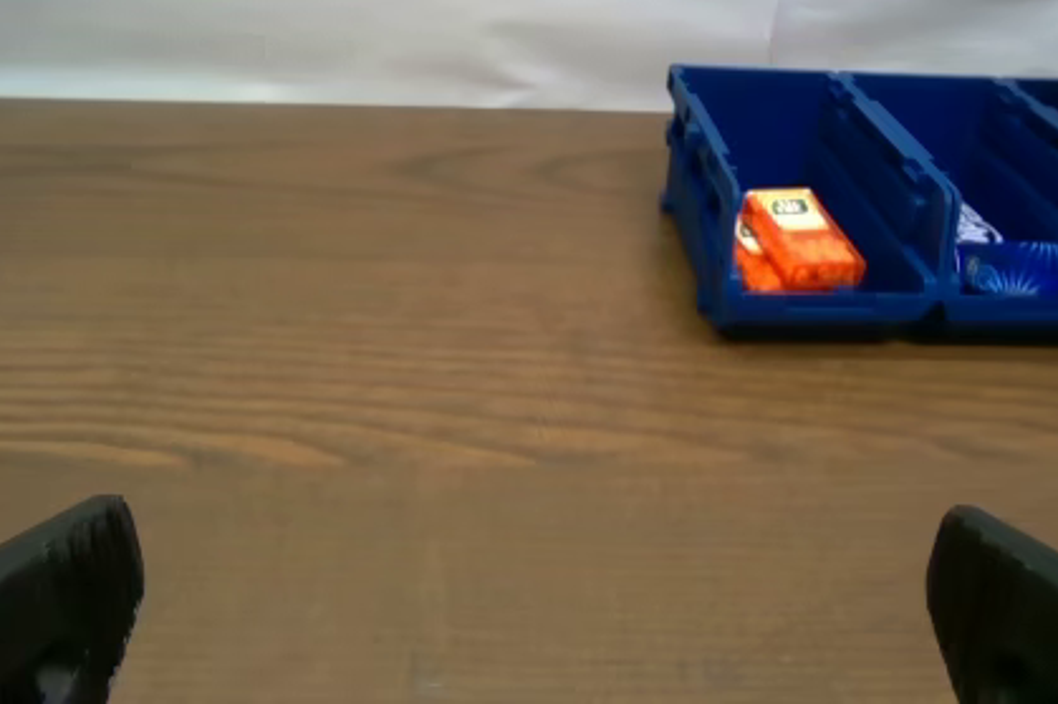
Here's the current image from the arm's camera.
For the log: distance between the orange candy at (794, 235) and the tray at (915, 311)? -> 0.06 m.
Report the depth value at the tray at (915, 311). -> 0.37 m.
The orange candy at (794, 235) — real length? -> 0.06 m.
What is the depth value of the orange candy at (794, 235)? -> 0.38 m.
How far away does the blue pack at (1028, 268) sit from the point where this was shot? -> 0.37 m.
